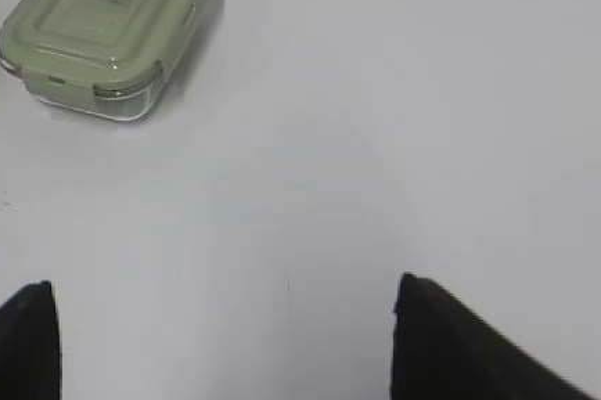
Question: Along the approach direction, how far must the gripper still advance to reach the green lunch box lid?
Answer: 31cm.

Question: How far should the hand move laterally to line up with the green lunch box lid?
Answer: 6cm to the left.

